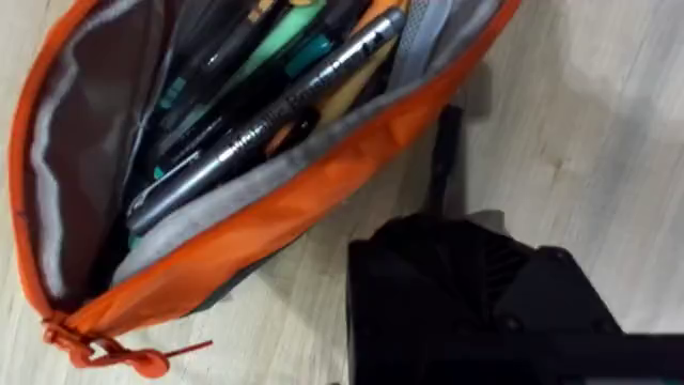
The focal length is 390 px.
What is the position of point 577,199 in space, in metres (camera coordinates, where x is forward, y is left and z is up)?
(0.213, -0.131, -0.002)

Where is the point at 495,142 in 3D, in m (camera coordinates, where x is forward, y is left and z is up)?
(0.208, -0.084, 0.029)

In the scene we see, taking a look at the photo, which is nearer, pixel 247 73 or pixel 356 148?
pixel 356 148

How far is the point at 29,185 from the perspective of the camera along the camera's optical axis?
0.344ft

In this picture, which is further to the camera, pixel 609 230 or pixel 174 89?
pixel 609 230

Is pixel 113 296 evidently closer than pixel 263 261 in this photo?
Yes

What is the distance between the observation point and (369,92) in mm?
178

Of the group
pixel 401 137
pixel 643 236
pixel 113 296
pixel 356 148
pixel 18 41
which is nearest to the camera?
pixel 113 296

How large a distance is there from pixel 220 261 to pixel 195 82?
79 mm

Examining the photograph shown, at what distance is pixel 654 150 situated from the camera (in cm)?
21.1

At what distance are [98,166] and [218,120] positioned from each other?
0.052m

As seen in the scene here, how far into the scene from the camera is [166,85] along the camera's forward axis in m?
0.163

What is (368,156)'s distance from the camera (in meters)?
0.157

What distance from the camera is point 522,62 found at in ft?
0.669

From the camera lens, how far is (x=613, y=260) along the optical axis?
8.57 inches

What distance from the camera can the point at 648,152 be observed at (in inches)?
8.32

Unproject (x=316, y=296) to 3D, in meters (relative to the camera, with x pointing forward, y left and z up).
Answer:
(0.216, 0.012, -0.056)

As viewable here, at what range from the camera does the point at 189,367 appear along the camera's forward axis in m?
0.219

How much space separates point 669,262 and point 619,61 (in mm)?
116

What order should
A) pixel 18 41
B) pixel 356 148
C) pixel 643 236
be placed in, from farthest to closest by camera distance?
pixel 643 236, pixel 18 41, pixel 356 148

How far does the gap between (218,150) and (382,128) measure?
6.8cm

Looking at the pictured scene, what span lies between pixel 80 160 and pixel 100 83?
24mm
